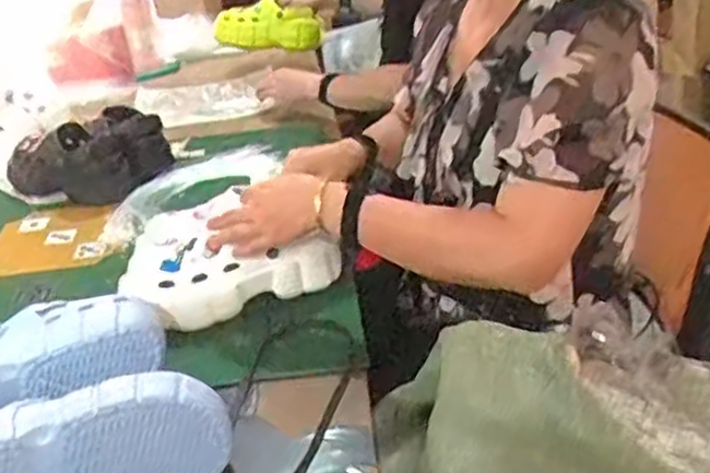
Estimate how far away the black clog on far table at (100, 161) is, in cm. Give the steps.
Opposite edges: (11, 184), (163, 126)
Real size ≈ 29.4 cm
Apparent size = √((163 − 11)² + (184 − 126)²) = 163 px
Focal length ≈ 810 px
Depth = focal length × real size ÷ apparent size = 810 × 29.4 ÷ 163 = 146.1 cm
